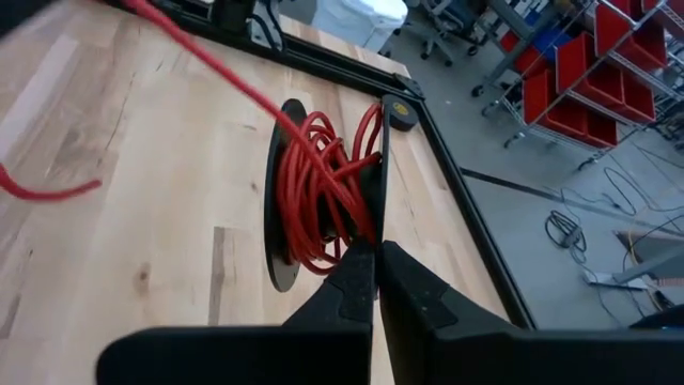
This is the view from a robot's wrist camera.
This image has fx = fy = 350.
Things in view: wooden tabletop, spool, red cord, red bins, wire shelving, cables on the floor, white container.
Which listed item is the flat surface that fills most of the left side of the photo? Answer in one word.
Tabletop
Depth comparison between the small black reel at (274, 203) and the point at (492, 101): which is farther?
The point at (492, 101), I'd say.
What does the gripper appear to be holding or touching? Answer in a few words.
The edge of a black spool
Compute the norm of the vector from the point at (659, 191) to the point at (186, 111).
5.56 meters
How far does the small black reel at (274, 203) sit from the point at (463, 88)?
Just about 3.56 meters.
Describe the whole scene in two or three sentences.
A black gripper reaches over a light wooden tabletop toward a black spool loosely wound with red cord. A length of the cord runs up toward the top left, and a black rail borders the table. Beyond it, a grey floor holds a wheeled rack of red bins and some loose cables.
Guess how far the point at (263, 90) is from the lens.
That's 0.49 meters.
